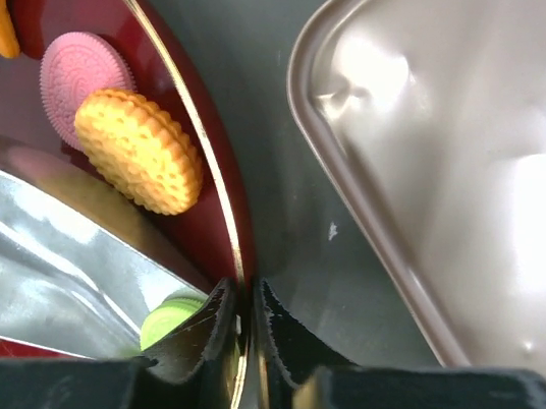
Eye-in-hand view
teleop check: sideways distance from claw to the metal scoop at (31,258)? Roughly is fine. Tell me briefly.
89mm to the left, roughly.
depth of the metal scoop at (31,258)
Roughly is fine. Answer in a sentence.
That's 165mm.
